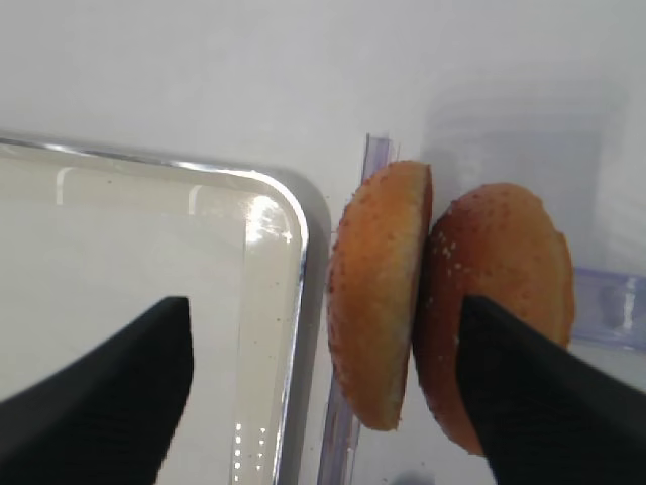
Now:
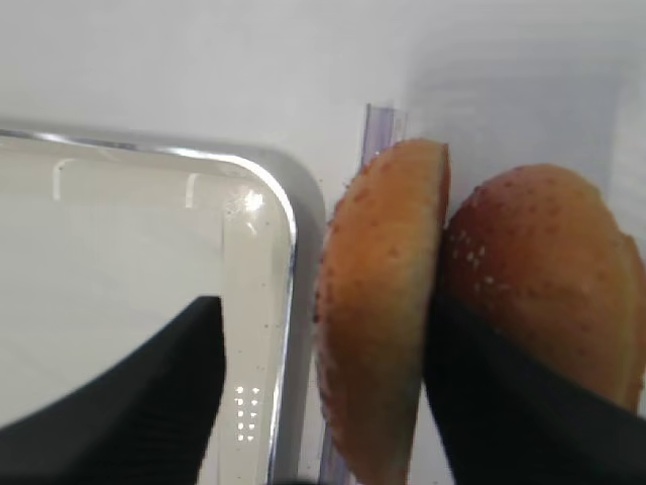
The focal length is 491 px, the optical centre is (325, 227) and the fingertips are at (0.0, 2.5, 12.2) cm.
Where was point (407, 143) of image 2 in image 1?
[398, 163]
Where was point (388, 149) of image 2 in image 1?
[384, 167]
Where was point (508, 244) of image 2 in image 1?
[472, 238]
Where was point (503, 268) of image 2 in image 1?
[467, 256]
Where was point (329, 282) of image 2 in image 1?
[341, 260]
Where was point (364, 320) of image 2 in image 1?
[368, 285]
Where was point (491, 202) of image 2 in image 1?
[461, 210]
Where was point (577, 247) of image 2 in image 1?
[521, 238]
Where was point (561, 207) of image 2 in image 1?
[511, 211]
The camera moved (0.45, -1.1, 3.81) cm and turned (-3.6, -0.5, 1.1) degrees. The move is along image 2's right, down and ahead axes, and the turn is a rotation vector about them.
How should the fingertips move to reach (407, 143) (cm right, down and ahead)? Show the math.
In image 1: (398, 163)
Lens distortion: small
Without the rotation = (398, 163) rotated by (3.6, 0.5, -1.1) degrees = (402, 130)
Parallax in y = 130 - 143 = -13 px
Pixels from centre = 130 - 227 = -97 px
Depth = (focal length * move down - pixels from centre * move ahead) / parallax = (491 * (-1.1) - (-97) * 3.81) / (-13) = (-540.1 - (-369.57)) / (-13) = -170.53 / (-13) = 13.1 cm
Right of the camera = (x - centre x) * depth / focal length = (407 - 325) * 13.1 / 491 = 2.2 cm
Down from the camera = (y - centre y) * depth / focal length = (143 - 227) * 13.1 / 491 = -2.2 cm
From the fingertips = (right, down, depth) - fingertips = (2.2, -2.2, 13.1) - (0.0, 2.5, 12.2) = (2.2, -4.7, 0.9) cm
Between the fingers? no
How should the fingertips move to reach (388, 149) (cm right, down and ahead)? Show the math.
In image 1: (384, 167)
Lens distortion: small
Without the rotation = (384, 167) rotated by (3.6, 0.5, -1.1) degrees = (387, 134)
Parallax in y = 134 - 149 = -15 px
Pixels from centre = 134 - 227 = -93 px
Depth = (focal length * move down - pixels from centre * move ahead) / parallax = (491 * (-1.1) - (-93) * 3.81) / (-15) = (-540.1 - (-354.33)) / (-15) = -185.77 / (-15) = 12.4 cm
Right of the camera = (x - centre x) * depth / focal length = (388 - 325) * 12.4 / 491 = 1.6 cm
Down from the camera = (y - centre y) * depth / focal length = (149 - 227) * 12.4 / 491 = -2.0 cm
From the fingertips = (right, down, depth) - fingertips = (1.6, -2.0, 12.4) - (0.0, 2.5, 12.2) = (1.6, -4.5, 0.2) cm
Between the fingers? no
